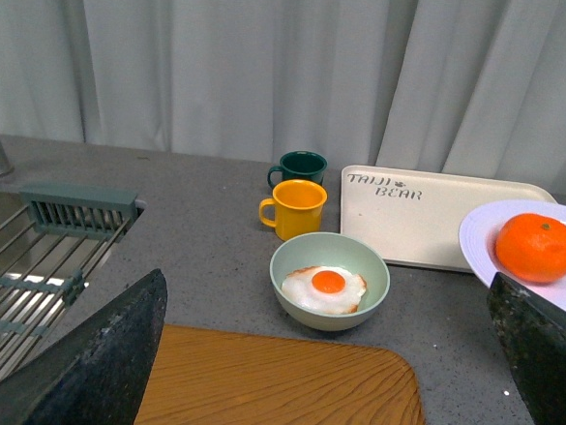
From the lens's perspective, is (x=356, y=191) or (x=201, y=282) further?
(x=356, y=191)

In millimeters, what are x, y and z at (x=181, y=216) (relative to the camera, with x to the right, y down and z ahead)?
(-159, 6, 609)

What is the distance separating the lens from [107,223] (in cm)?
65.8

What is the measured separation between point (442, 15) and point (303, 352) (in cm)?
52.9

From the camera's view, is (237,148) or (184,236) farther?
(237,148)

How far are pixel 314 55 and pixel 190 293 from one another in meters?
0.441

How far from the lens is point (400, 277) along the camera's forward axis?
1.687 ft

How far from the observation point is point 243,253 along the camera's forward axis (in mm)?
537

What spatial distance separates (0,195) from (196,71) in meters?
0.406

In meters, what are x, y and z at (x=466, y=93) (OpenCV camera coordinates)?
(0.315, -0.204, 0.654)

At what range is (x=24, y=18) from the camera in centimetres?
68.2

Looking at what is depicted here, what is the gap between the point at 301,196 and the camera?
572mm

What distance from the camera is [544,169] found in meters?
0.699

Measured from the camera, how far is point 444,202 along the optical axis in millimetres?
668

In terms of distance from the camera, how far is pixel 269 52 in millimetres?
655

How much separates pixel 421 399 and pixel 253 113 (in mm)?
543

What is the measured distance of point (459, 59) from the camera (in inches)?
24.62

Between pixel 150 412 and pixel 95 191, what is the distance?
43.1cm

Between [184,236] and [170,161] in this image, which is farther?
[170,161]

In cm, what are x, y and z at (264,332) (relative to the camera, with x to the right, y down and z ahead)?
(-2.0, 13.2, 42.3)

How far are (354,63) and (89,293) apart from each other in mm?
524

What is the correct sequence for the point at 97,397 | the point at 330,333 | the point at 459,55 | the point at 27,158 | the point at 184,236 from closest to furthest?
the point at 97,397 < the point at 330,333 < the point at 184,236 < the point at 459,55 < the point at 27,158

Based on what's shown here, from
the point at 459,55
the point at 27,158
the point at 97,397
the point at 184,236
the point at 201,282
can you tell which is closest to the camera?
the point at 97,397
